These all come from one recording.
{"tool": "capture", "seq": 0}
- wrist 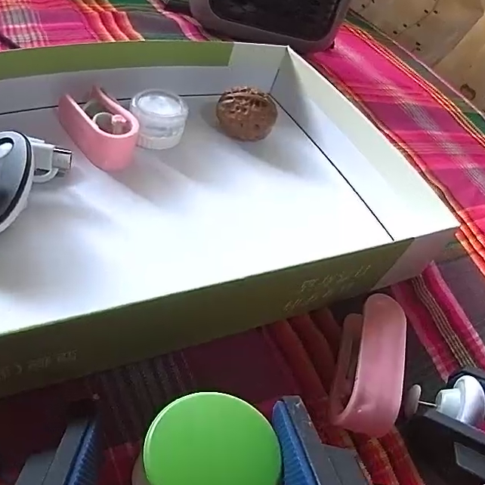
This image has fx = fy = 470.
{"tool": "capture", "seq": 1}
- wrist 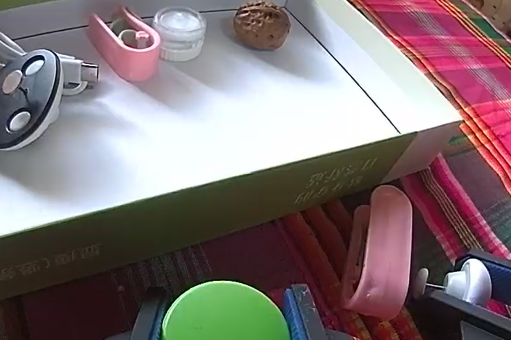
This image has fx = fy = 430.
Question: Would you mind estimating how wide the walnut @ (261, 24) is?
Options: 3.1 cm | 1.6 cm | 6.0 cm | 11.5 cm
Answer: 3.1 cm

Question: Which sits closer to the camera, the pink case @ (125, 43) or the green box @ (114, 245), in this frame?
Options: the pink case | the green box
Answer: the green box

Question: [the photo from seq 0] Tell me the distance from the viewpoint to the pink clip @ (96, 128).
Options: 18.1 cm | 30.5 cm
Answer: 18.1 cm

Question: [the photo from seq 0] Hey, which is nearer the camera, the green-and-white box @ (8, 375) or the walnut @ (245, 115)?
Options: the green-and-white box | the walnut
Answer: the green-and-white box

